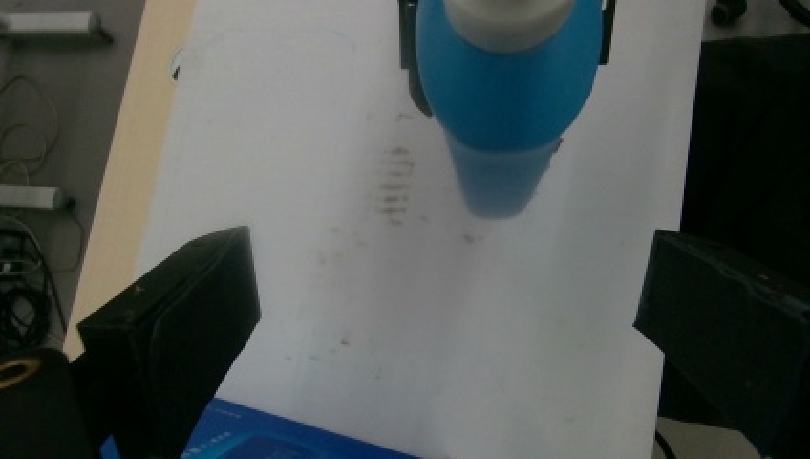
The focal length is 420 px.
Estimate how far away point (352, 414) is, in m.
0.36
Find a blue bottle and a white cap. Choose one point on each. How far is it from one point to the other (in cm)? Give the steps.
Blue bottle: pixel (507, 62), depth ≈ 10.4 cm
White cap: pixel (505, 25), depth ≈ 9.3 cm
Difference in the image plane ≈ 0.5 cm
Depth difference = 10.4 − 9.3 = 1.1 cm
Total distance = √(difference in the image plane² + depth difference²) = √(0.5² + 1.1²) = 1.2 cm
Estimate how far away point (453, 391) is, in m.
0.35
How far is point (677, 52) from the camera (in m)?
0.34
